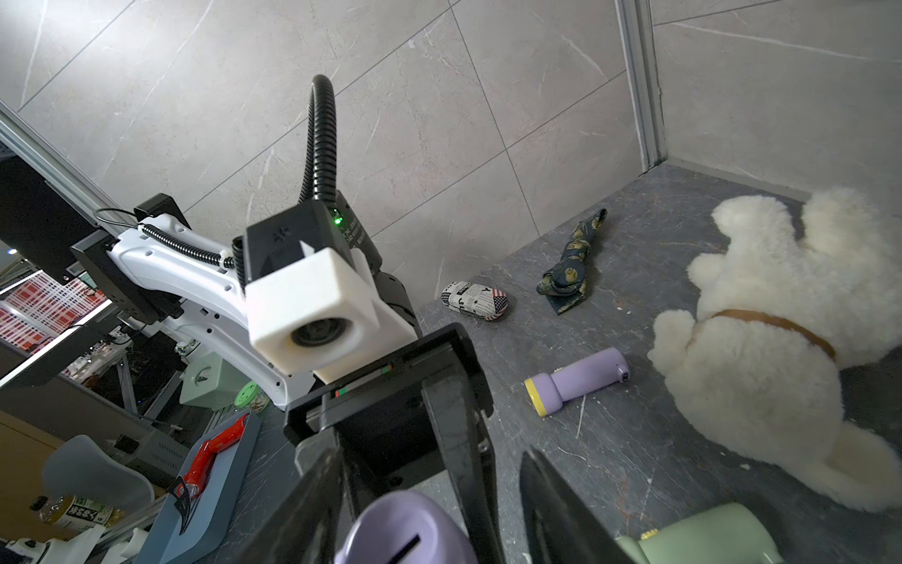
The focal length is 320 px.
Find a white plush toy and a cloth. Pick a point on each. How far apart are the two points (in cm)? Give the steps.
White plush toy: pixel (800, 304), depth ≈ 26.6 cm
Cloth: pixel (562, 286), depth ≈ 51.9 cm
Gap in the image plane ≈ 9.9 cm
Depth gap = 51.9 − 26.6 = 25.3 cm
Straight-line distance = √(gap in the image plane² + depth gap²) = √(9.9² + 25.3²) = 27.2 cm
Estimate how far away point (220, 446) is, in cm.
68.8
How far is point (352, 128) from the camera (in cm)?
61.6
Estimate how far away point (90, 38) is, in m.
0.506
